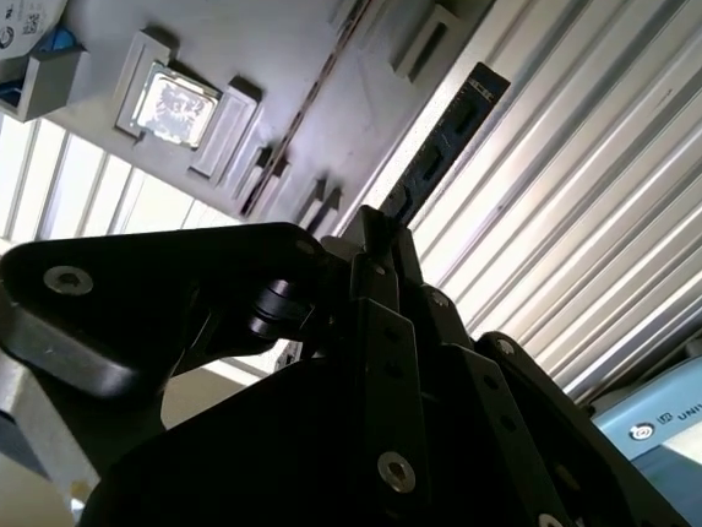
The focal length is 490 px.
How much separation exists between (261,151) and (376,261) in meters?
0.164

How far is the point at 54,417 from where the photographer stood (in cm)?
6.6

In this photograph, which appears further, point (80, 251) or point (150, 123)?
point (150, 123)

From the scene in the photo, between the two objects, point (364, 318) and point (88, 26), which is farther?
point (88, 26)

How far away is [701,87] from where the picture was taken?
0.249 m

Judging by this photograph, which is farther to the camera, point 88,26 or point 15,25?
point 88,26

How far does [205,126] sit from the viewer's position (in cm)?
25.6

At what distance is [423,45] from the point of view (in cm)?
22.6

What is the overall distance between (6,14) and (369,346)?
0.689 ft

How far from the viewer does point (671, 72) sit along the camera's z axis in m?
0.246

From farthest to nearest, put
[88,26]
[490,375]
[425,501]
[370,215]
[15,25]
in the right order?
[88,26]
[15,25]
[370,215]
[490,375]
[425,501]

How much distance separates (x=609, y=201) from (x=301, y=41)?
198 millimetres

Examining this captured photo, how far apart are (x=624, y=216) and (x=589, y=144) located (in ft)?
0.179

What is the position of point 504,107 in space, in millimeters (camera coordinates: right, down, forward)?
(82, -84, 258)

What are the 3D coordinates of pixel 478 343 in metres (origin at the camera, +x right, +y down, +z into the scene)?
(0.031, 0.020, 0.118)

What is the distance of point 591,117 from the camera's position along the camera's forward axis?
0.849ft

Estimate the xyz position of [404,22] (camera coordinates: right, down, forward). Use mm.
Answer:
(26, -117, 233)

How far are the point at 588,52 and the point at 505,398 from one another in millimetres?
223

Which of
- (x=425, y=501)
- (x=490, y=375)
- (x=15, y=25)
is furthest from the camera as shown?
(x=15, y=25)

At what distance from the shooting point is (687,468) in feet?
1.180

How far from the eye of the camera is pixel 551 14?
0.233m

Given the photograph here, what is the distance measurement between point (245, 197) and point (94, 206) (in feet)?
0.342

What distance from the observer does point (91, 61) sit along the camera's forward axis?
24.4cm
